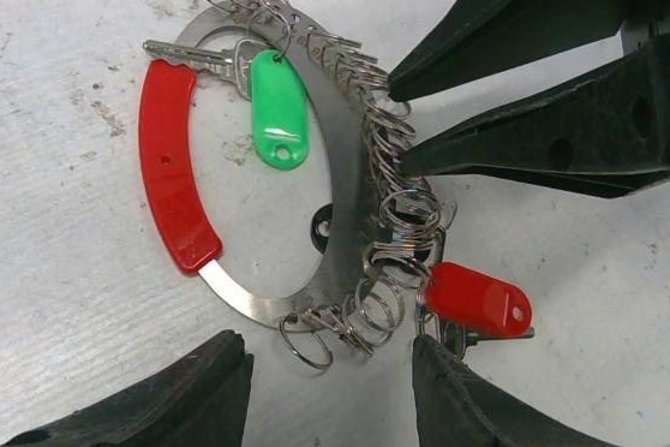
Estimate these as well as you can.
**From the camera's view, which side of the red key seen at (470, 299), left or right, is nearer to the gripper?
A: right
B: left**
B

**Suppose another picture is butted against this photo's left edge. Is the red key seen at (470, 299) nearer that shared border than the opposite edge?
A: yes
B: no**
B

